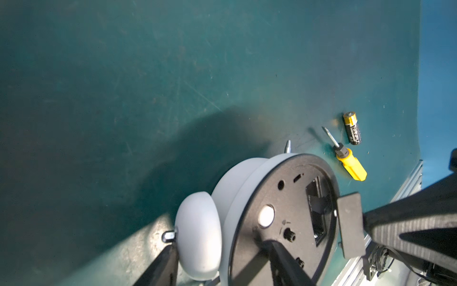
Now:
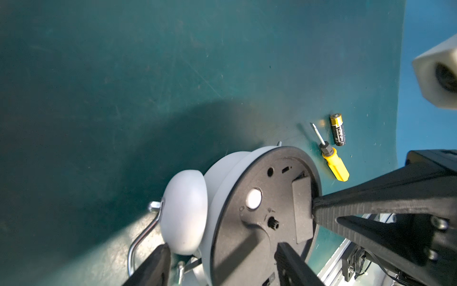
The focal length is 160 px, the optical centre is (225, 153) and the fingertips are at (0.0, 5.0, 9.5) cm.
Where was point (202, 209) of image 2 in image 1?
[216, 234]
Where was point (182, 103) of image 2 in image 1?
[190, 128]
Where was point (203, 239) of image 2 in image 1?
[220, 262]
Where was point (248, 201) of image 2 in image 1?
[261, 220]
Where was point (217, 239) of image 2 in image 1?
[233, 260]
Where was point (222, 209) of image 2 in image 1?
[235, 233]
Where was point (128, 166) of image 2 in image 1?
[142, 198]
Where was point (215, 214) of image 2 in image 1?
[229, 238]
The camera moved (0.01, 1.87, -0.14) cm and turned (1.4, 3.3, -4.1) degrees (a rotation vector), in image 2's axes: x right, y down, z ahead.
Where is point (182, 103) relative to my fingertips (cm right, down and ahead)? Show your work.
Same point in image 1: (190, 128)
Lens distortion: small
Corrected for the turn = (190, 128) rotated by (-1.4, -3.3, 4.1) degrees = (182, 129)
Disparity in y = 129 - 103 = 26 px
Pixels from centre = 129 - 153 = -24 px
Depth = (focal length * move down - pixels from centre * move ahead) / disparity = (160 * 1.87 - (-24) * (-0.14)) / 26 = (299.2 - 3.36) / 26 = 295.84 / 26 = 11.4 cm
Right of the camera: about -3.1 cm
Down from the camera: about -3.3 cm
Offset = (right, down, depth) - fingertips = (-3.1, -3.3, 11.4) - (0.0, 5.0, 9.5) = (-3.1, -8.3, 1.9) cm
If I closed now, would that point be between the fingertips? no
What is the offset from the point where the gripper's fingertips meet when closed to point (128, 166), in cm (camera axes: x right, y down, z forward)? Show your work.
Same point in image 1: (142, 198)
Lens distortion: small
Corrected for the turn = (142, 198) rotated by (-1.4, -3.3, 4.1) degrees = (126, 197)
Disparity in y = 197 - 166 = 31 px
Pixels from centre = 197 - 153 = 44 px
Depth = (focal length * move down - pixels from centre * move ahead) / disparity = (160 * 1.87 - 44 * (-0.14)) / 31 = (299.2 - (-6.16)) / 31 = 305.36 / 31 = 9.9 cm
Right of the camera = (x - centre x) * depth / focal length = (128 - 225) * 9.9 / 160 = -6.0 cm
Down from the camera = (y - centre y) * depth / focal length = (166 - 153) * 9.9 / 160 = 0.8 cm
Offset = (right, down, depth) - fingertips = (-6.0, 0.8, 9.9) - (0.0, 5.0, 9.5) = (-6.0, -4.2, 0.4) cm
If I closed now, would that point be between the fingertips? no
